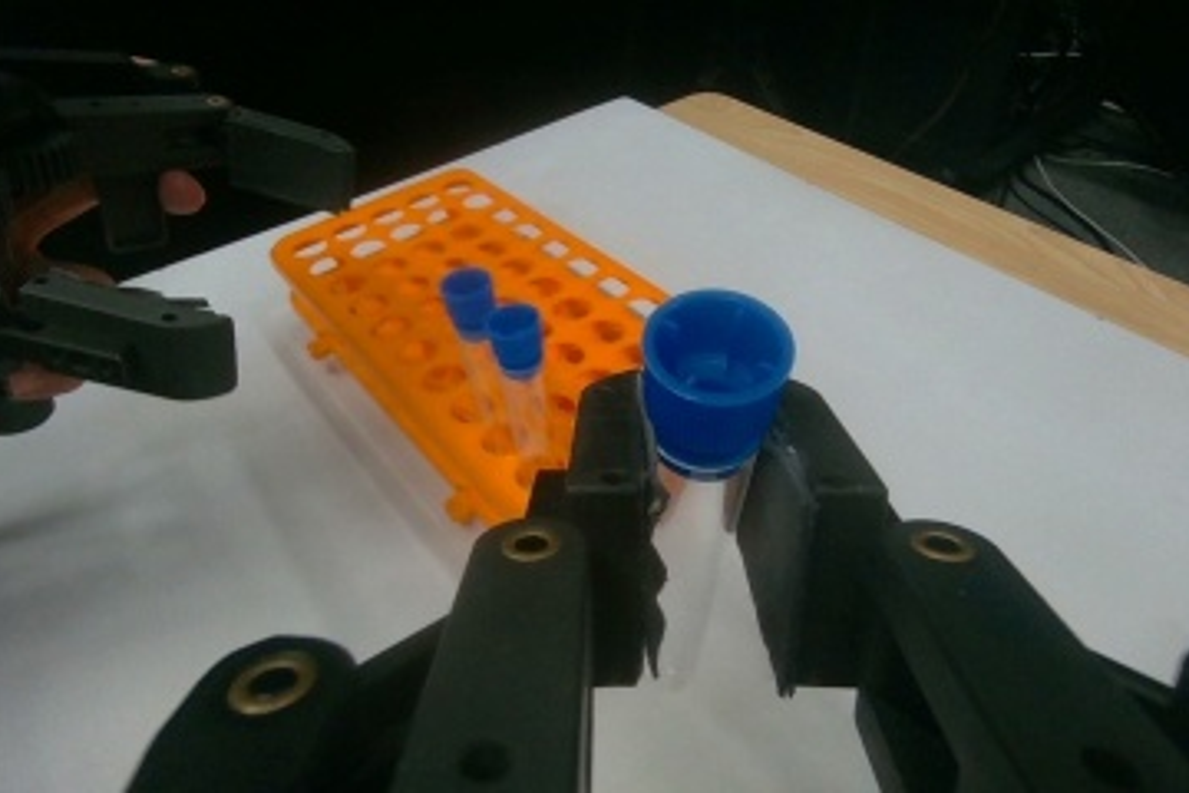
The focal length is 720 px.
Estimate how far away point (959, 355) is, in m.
0.36
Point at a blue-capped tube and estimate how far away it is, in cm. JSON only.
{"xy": [513, 322], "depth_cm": 20.7}
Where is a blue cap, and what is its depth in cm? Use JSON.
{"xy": [718, 341], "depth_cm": 7.2}
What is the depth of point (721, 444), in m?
0.07
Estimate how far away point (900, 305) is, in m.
0.39
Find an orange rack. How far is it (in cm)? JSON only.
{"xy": [364, 262], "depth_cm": 35.8}
